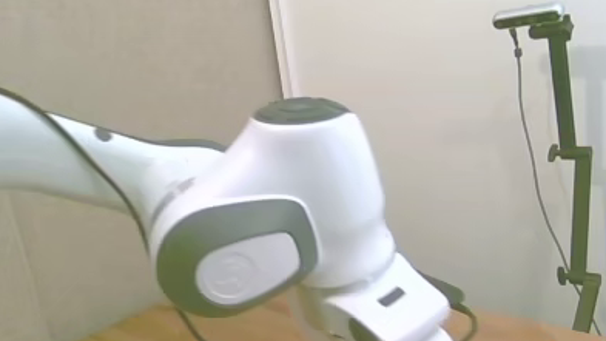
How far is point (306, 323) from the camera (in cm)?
58.0
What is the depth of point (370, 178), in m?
0.438
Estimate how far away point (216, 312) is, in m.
0.417
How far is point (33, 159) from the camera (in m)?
0.441
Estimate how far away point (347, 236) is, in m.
0.438
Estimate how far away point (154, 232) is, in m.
0.425
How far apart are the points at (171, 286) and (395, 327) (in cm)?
15.8
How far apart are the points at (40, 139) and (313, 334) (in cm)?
29.2
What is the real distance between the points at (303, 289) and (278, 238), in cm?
8.4
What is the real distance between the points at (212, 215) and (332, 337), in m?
0.200
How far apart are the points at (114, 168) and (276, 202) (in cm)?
15.3
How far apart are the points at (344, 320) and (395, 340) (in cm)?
4.7
